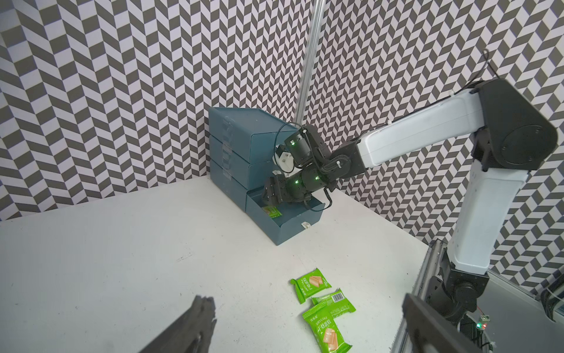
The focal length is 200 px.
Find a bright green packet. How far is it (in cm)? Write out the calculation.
Location: (318, 316)
Endpoints: (316, 337), (336, 325)
Size in the image = sqrt((336 - 316)^2 + (337 - 325)^2) = 23 px
Real size ≈ 4.3 cm
Depth = focal length * real size / size in the image = 200 * 4.3 / 23 = 37.4 cm
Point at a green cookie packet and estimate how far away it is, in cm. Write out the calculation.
Location: (310, 283)
Endpoints: (296, 292), (323, 276)
Size in the image = sqrt((323 - 296)^2 + (292 - 276)^2) = 31 px
Real size ≈ 7.0 cm
Depth = focal length * real size / size in the image = 200 * 7.0 / 31 = 45.2 cm
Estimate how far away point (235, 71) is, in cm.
63.3
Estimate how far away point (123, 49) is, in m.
0.42
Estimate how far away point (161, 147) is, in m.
0.57
